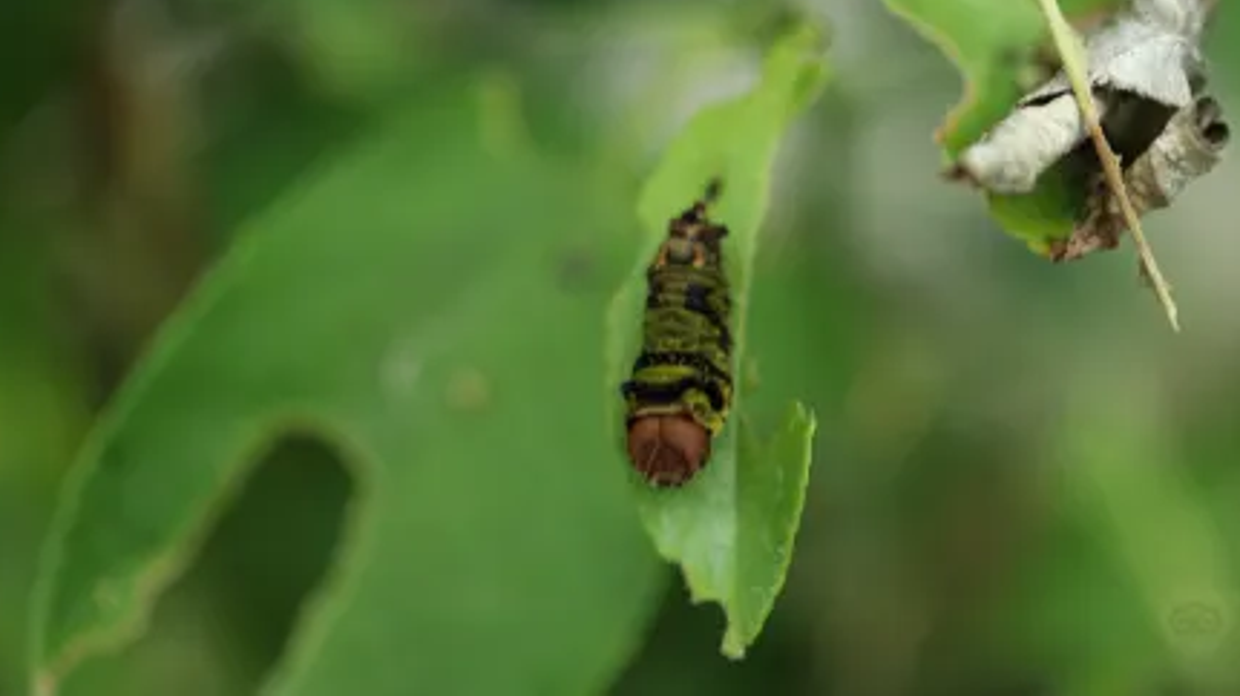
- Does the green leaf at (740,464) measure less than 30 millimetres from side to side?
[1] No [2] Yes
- 2
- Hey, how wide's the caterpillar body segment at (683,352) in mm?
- 7 millimetres.
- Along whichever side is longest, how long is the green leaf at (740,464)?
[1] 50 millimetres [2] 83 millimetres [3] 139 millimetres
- 1
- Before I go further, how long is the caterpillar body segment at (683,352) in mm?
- 24 millimetres.
